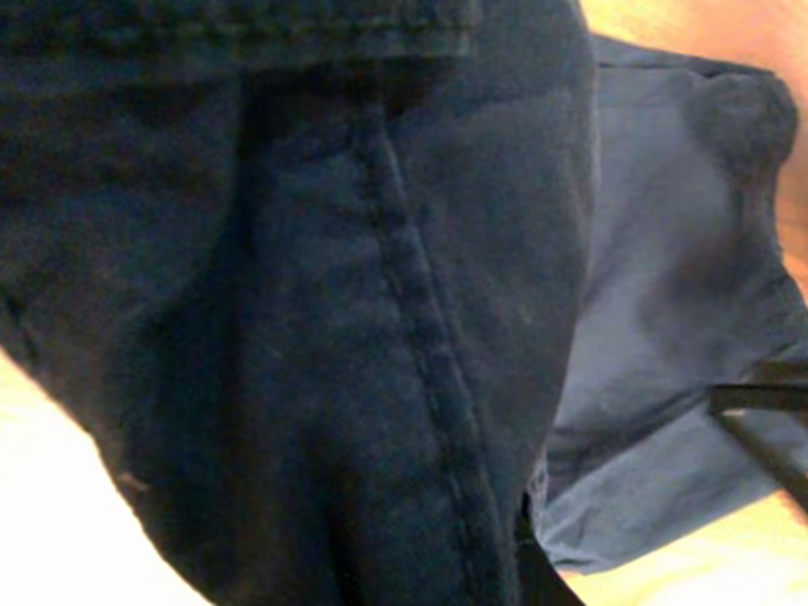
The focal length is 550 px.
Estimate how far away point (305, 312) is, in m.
0.08
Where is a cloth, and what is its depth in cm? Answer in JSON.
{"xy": [694, 312], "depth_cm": 30.9}
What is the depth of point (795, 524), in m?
0.38
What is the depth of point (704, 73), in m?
0.31
